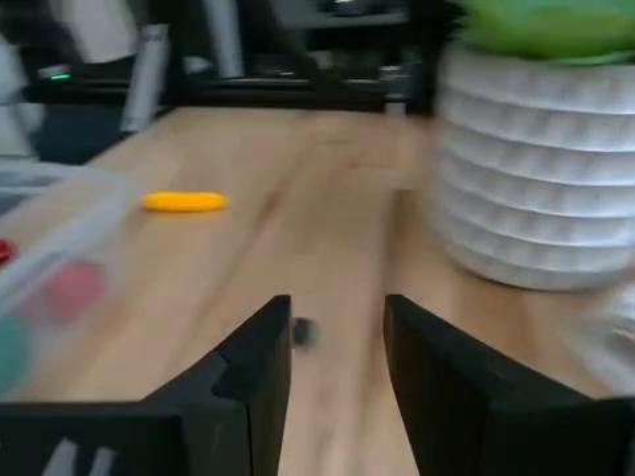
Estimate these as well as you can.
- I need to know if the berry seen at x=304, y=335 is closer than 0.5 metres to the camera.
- yes
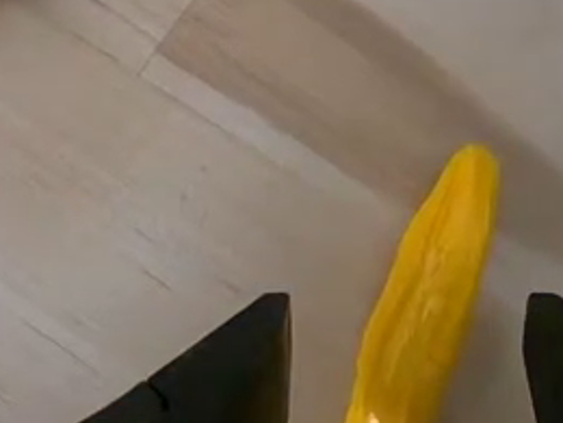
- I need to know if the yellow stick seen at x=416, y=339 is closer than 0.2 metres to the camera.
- yes
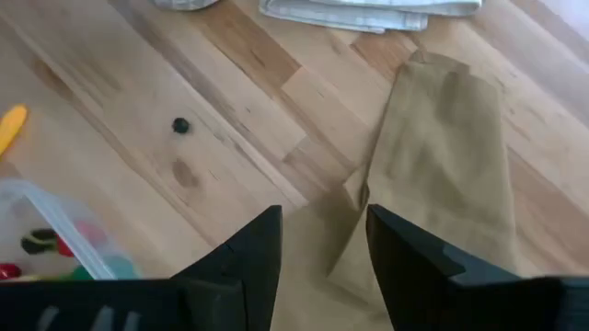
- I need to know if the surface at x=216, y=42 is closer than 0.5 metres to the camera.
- yes
